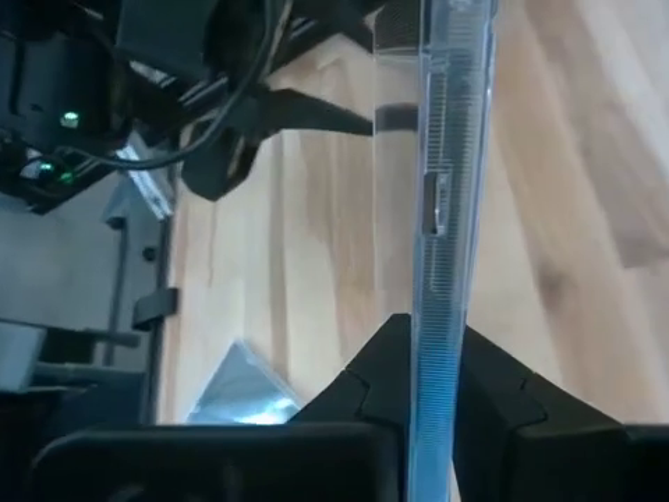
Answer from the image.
In this photo, of the point at (130, 279) and the point at (625, 202), the more distant one is the point at (130, 279).
Looking at the point at (145, 187) and the point at (637, 339), the camera sits closer to the point at (637, 339).
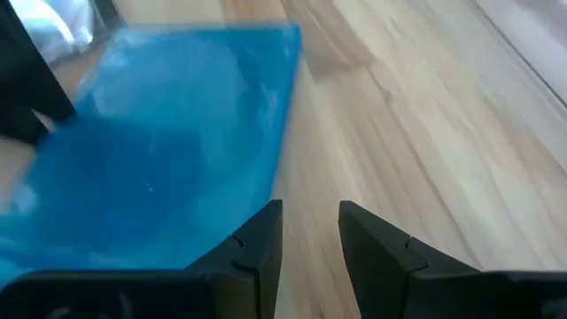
In this photo, of the point at (274, 237) and the point at (319, 162), the more distant one is the point at (319, 162).
Looking at the point at (268, 58) and the point at (273, 259), the camera sits closer to the point at (273, 259).
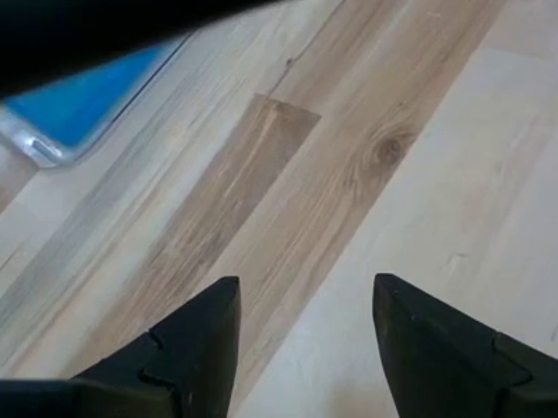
In this photo, of the point at (178, 239) and the point at (422, 266), the more distant one is the point at (178, 239).
Looking at the point at (276, 223) and the point at (145, 168), the camera sits closer to the point at (276, 223).
